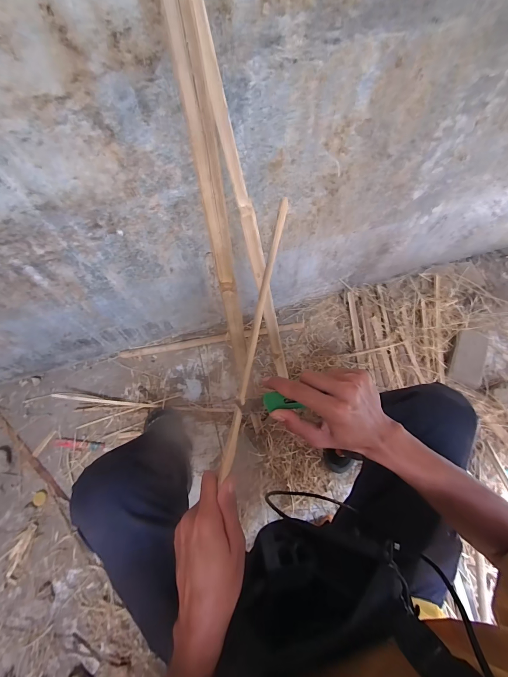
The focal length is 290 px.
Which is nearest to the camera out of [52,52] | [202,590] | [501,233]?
[202,590]

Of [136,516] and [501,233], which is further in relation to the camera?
[501,233]

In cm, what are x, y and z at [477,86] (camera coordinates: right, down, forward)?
(44.9, -50.5, 58.3)

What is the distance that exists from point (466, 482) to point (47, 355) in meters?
1.149

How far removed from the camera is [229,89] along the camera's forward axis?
48.6 centimetres

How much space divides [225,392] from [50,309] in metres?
0.572

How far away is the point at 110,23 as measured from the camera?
1.238 ft

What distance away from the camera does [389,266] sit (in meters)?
1.097

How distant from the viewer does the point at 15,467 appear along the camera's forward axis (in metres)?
0.921

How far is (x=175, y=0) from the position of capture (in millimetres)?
281

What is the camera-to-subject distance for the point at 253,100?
0.504 m

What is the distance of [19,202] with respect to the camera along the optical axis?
1.782 ft

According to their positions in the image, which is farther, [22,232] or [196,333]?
[196,333]

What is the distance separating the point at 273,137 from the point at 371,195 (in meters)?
0.348

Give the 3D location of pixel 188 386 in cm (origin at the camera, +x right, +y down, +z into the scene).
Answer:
(-22.9, 16.8, 102.6)

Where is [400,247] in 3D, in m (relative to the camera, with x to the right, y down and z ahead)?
(0.512, -0.319, 1.017)

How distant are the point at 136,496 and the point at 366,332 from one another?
2.911 feet

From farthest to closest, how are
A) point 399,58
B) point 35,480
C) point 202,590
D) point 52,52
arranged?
point 35,480 > point 399,58 > point 52,52 > point 202,590

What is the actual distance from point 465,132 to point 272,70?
0.508 meters

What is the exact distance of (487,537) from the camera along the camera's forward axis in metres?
0.344

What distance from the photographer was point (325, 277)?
1.045m

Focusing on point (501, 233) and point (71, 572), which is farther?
point (501, 233)

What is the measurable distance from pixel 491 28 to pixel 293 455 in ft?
3.342
